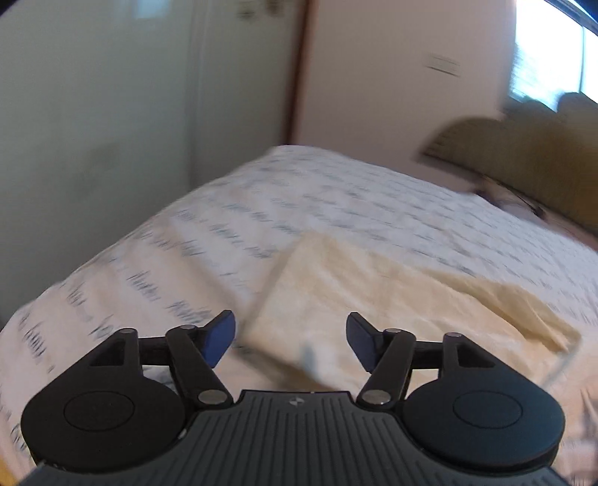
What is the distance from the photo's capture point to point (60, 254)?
1.560ft

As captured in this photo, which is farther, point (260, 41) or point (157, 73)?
point (260, 41)

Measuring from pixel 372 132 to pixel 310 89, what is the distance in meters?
0.422

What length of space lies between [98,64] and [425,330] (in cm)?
75.8

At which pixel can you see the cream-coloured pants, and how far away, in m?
(373, 295), 0.305 m

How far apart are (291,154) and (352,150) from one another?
927 mm

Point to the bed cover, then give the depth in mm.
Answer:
(299, 198), 466 mm

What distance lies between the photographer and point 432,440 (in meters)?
0.043

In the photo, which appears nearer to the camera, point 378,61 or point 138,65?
point 138,65

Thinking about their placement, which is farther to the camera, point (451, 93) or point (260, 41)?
point (451, 93)

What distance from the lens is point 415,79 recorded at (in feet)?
3.735

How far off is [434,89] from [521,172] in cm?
64.2

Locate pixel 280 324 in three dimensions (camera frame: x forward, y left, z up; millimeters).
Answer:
(232, 13, -62)

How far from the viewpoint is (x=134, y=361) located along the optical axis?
71 mm

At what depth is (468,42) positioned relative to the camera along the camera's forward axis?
903 millimetres

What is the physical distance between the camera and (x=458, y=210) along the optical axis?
0.575 meters

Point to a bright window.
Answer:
[549, 45]

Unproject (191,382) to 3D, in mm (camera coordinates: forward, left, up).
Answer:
(66, 28, -35)

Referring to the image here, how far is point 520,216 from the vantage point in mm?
827

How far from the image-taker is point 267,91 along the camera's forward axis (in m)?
1.149

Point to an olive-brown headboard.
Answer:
(523, 149)
